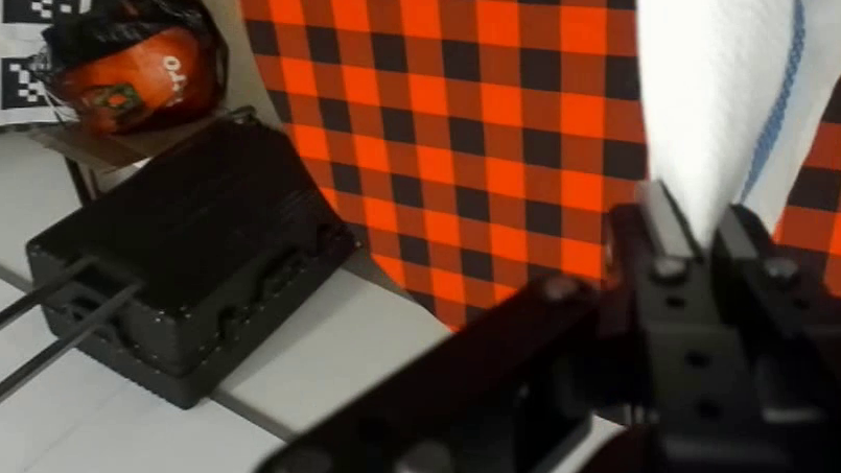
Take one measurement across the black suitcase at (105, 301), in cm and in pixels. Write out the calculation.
Real size ≈ 41.5 cm
Opposite edges: (53, 224), (175, 404)
Size in pixels = √((175 − 53)² + (404 − 224)²) = 217 px
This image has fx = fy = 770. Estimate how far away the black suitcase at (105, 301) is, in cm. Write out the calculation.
Distance from the camera = focal length × real size ÷ size in pixels = 770 × 41.5 ÷ 217 = 147.3 cm
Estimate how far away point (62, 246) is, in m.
1.429
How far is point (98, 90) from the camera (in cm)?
163.0
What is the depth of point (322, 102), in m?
0.825
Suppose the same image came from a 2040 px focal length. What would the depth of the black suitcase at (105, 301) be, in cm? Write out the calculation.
Distance from the camera = focal length × real size ÷ size in pixels = 2040 × 41.5 ÷ 217 = 390.1 cm
